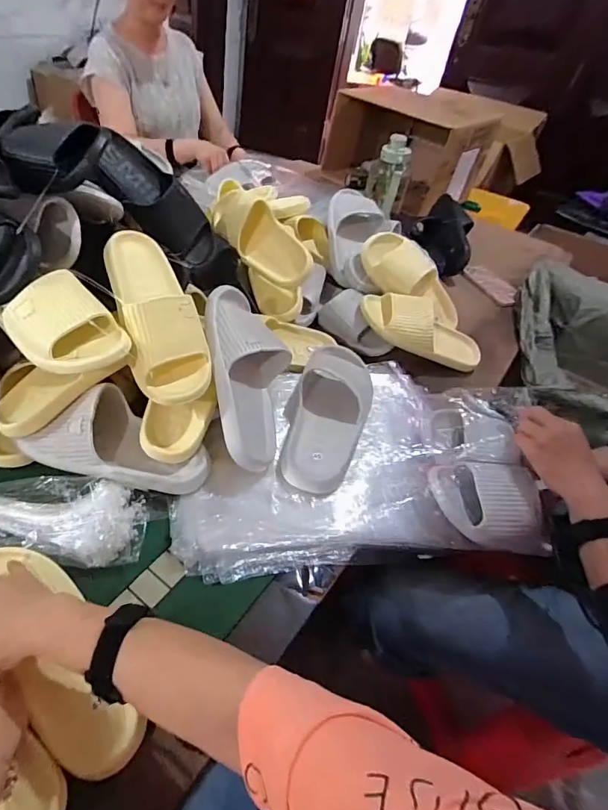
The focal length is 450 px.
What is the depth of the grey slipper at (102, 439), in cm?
58.9
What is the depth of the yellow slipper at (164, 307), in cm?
58.9
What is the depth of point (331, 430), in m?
0.642
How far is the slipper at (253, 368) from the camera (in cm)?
64.6
